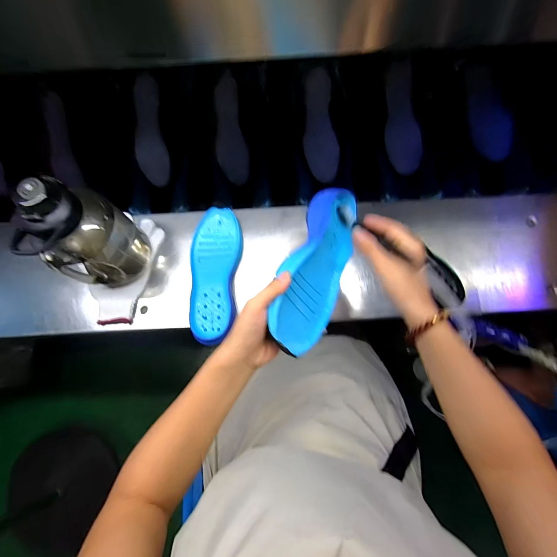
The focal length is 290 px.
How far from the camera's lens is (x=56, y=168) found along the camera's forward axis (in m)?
0.62

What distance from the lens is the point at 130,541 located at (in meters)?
0.23

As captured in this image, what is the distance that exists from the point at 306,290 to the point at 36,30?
1.13m

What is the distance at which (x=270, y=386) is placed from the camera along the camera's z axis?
43.9 centimetres

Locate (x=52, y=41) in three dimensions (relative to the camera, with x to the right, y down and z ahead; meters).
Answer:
(-0.681, -0.712, 0.862)

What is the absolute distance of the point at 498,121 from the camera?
23.90 inches

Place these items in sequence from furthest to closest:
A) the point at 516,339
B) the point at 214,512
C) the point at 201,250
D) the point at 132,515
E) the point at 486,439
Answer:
1. the point at 201,250
2. the point at 516,339
3. the point at 486,439
4. the point at 132,515
5. the point at 214,512

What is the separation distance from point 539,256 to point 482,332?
0.28m

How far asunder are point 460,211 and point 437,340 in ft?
1.19

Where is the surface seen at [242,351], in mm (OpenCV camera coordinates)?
(-38, 76, 300)

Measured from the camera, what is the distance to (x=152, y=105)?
623 millimetres

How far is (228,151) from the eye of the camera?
0.63 m

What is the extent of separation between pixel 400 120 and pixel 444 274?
0.35 meters

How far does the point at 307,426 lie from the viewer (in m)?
0.40

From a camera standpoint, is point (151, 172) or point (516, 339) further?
point (151, 172)

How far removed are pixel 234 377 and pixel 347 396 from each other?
0.21 metres

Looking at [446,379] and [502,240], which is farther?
[502,240]

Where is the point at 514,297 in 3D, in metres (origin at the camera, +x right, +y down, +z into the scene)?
(0.441, 0.035, 0.536)

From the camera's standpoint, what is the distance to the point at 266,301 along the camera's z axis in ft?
1.00

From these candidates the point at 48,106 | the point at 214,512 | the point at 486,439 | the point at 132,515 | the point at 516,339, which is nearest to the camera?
the point at 214,512

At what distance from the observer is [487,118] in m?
0.62

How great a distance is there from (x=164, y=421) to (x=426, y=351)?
0.30m

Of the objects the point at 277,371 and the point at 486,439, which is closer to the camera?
the point at 486,439
